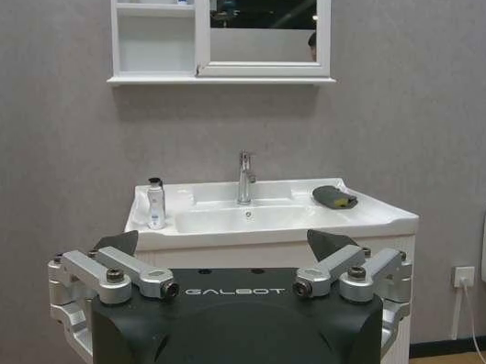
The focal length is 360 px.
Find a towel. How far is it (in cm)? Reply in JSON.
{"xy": [334, 196], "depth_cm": 125.8}
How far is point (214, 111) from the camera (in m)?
1.363
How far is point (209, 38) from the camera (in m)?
1.219
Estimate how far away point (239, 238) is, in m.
0.934
